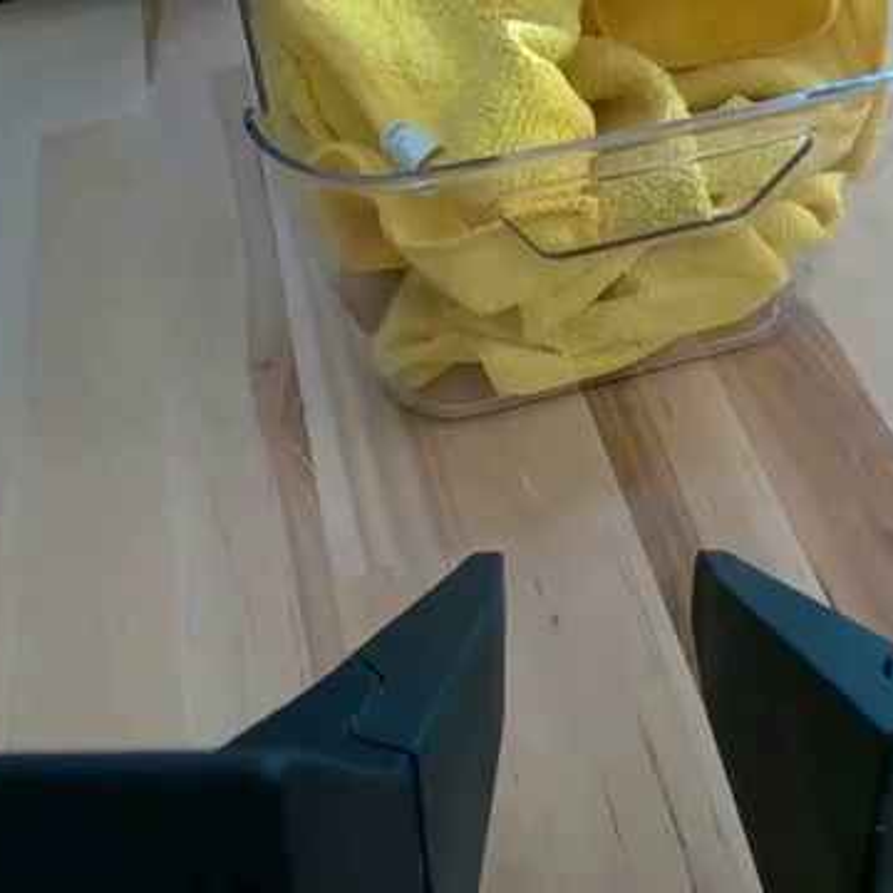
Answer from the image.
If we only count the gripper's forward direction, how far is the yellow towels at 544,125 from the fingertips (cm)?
That'd be 9.6 centimetres.
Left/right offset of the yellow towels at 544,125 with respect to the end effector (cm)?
My estimate is 0.8 centimetres to the left.
